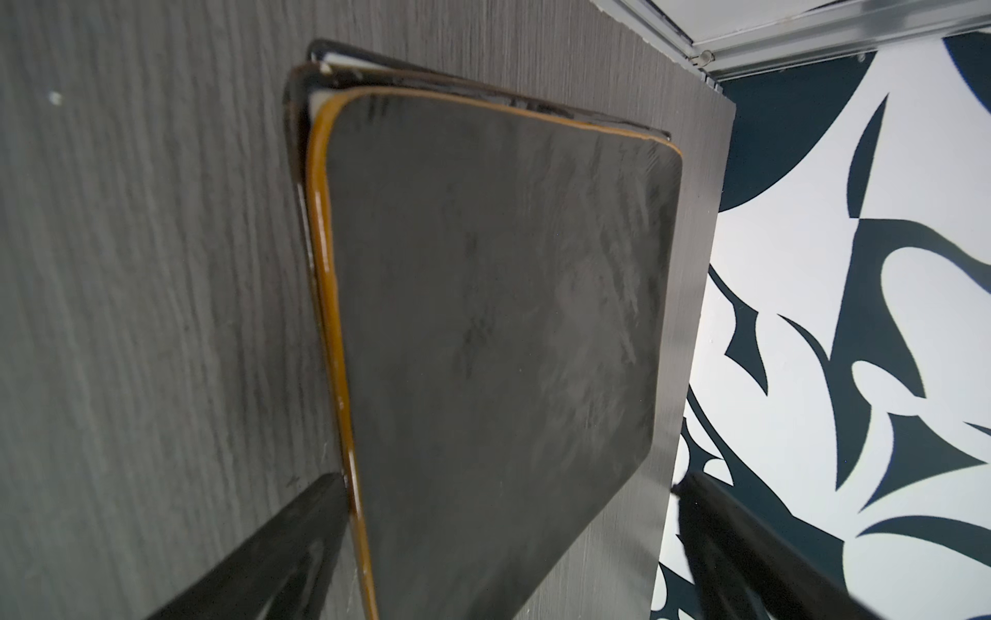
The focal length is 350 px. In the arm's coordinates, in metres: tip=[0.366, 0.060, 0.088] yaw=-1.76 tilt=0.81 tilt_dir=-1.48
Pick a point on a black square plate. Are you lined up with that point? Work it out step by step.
Black square plate: at (498, 332)
Spot straight below the gripper: (435, 440)
Offset right in the image: about 0.029 m
Offset up in the image: about 0.029 m
Image right, in the arm's axes = (cos(yaw), sin(yaw)) = (cos(-1.76), sin(-1.76)) = (-0.188, -0.982)
Image up, in the arm's axes = (-sin(yaw), cos(yaw)) = (0.982, -0.188)
Move = offset right * image right + offset up * image up = 0.029 * (-0.188, -0.982) + 0.029 * (0.982, -0.188) = (0.023, -0.034) m
Target = tip + move = (0.366, 0.060) + (0.023, -0.034) = (0.389, 0.026) m
Distance to move = sqrt(0.023^2 + (-0.034)^2) = 0.041 m
Lined up (within 0.02 m)? 0.041 >= 0.02, so no
